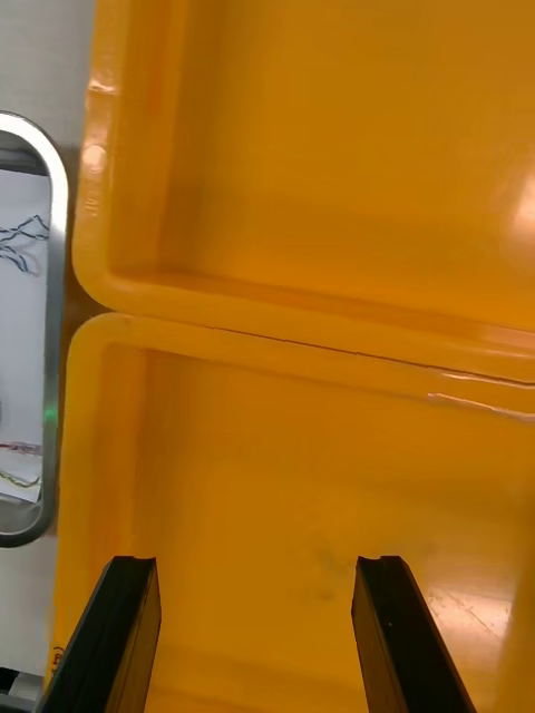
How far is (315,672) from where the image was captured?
12.22 inches

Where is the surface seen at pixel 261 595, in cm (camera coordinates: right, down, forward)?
(0.2, 16.5, 30.1)

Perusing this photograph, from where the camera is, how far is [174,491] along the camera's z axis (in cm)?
29.1

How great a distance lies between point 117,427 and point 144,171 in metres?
0.140

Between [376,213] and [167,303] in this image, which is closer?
[167,303]

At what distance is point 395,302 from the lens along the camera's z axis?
0.839 ft

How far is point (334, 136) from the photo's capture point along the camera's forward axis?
24.0 cm

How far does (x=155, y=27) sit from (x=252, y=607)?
35.1 cm

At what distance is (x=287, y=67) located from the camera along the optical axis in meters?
0.235

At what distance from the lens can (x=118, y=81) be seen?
0.615 feet

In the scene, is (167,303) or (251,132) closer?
(167,303)

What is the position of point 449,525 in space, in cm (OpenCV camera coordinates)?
(12.3, 10.9, 28.1)

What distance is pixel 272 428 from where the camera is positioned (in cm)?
27.7

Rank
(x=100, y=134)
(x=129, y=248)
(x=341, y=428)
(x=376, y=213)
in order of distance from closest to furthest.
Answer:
(x=100, y=134), (x=129, y=248), (x=376, y=213), (x=341, y=428)

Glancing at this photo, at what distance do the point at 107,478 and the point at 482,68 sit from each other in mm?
299

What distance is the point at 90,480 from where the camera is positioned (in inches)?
8.84

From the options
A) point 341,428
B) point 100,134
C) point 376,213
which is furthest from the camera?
point 341,428

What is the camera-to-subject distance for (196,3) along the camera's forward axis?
0.233 meters

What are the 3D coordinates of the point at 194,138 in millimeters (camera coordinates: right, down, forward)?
(-36, -123, 247)

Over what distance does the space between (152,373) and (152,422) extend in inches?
1.29

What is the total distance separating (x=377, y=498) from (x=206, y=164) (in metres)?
0.229

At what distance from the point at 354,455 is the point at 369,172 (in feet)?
0.550
